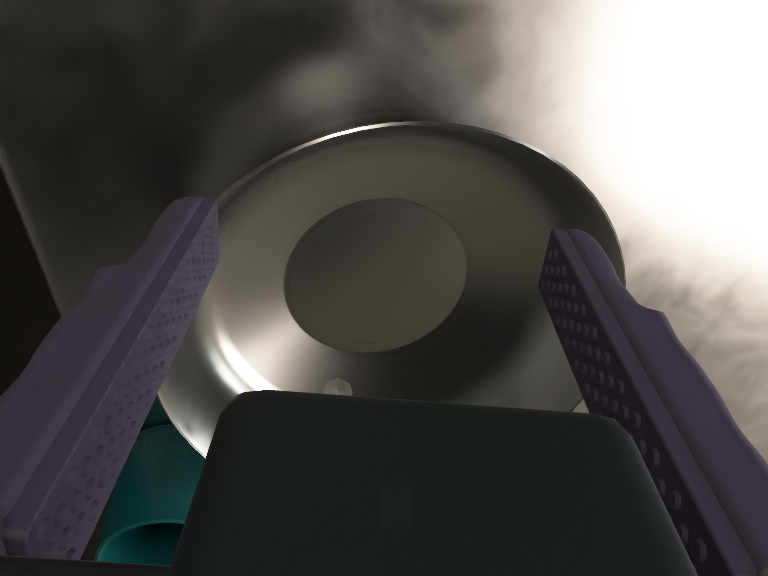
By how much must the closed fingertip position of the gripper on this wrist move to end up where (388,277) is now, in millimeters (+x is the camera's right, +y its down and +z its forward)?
(4, 3, 351)

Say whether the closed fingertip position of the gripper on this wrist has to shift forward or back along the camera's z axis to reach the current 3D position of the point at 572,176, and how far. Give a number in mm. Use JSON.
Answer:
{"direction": "forward", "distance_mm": 229}

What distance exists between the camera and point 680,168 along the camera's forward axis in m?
0.516

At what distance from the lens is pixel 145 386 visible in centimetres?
11.5

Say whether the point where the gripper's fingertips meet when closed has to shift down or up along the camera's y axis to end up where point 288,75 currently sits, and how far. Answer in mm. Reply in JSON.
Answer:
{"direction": "up", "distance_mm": 123}

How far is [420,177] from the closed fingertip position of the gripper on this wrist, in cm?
30.4

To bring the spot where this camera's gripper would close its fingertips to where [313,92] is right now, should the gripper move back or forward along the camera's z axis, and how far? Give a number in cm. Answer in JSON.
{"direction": "forward", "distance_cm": 26.6}

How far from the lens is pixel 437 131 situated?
0.420 metres

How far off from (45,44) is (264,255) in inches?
7.29

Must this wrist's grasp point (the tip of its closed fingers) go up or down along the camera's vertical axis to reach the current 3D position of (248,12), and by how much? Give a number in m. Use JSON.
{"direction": "up", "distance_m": 0.153}

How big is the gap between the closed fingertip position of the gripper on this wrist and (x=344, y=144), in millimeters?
271

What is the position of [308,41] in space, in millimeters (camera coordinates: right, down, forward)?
(-47, -152, 416)

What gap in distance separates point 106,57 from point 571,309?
1.175 feet

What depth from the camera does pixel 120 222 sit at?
0.463 metres

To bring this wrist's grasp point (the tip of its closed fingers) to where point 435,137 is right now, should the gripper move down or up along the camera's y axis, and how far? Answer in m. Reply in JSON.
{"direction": "up", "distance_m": 0.085}

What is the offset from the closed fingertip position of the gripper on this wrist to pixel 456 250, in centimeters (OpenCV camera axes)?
(5.6, -1.8, 34.7)

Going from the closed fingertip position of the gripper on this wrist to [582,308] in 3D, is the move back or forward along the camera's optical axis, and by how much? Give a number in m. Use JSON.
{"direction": "back", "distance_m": 0.031}

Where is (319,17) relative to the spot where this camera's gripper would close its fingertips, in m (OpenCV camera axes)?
(-0.039, -0.153, 0.240)

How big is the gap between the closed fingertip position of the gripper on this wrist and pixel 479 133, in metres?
0.228

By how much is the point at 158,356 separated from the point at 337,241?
1.228ft
